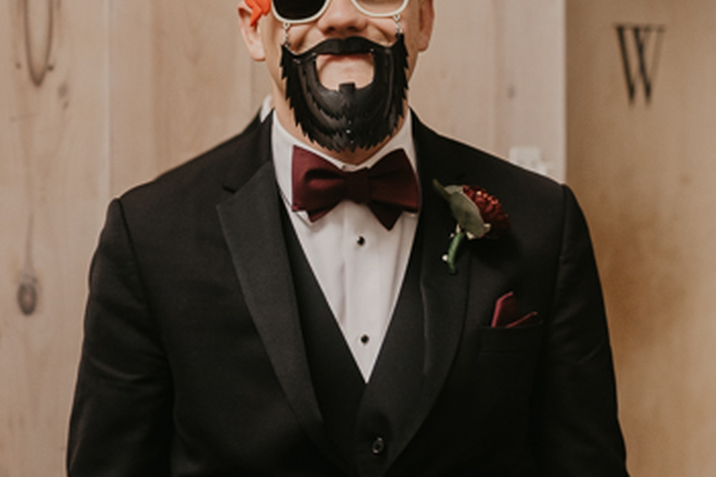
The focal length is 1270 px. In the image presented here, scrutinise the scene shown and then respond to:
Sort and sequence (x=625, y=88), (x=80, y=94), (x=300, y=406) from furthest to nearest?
(x=625, y=88) → (x=80, y=94) → (x=300, y=406)

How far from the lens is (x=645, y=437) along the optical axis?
9.78ft

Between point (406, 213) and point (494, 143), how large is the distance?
3.16ft

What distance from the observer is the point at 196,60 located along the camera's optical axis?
2.08 metres

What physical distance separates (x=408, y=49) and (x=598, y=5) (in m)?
1.41

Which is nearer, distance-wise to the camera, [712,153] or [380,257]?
[380,257]

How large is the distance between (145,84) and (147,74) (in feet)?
0.06

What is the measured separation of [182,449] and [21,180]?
621 mm

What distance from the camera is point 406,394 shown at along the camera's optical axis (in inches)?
55.8

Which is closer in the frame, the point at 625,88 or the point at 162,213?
the point at 162,213

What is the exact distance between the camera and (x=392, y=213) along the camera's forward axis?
1513 mm

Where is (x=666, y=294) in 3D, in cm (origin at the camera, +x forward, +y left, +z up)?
(301, -73, -13)

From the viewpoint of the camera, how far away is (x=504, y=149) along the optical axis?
2.49 meters

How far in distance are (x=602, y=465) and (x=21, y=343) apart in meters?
0.90

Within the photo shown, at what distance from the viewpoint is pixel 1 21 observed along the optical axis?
1.88 metres

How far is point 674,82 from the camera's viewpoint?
301 cm

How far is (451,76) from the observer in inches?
94.3

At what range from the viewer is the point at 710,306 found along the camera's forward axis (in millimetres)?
3129

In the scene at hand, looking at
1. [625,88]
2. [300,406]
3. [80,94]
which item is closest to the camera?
[300,406]

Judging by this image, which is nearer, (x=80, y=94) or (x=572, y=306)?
(x=572, y=306)

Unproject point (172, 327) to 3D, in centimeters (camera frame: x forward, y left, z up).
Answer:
(146, 21, -10)

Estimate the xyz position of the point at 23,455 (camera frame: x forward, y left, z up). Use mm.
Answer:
(1936, 510, -331)

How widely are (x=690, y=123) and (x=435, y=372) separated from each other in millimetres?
1835
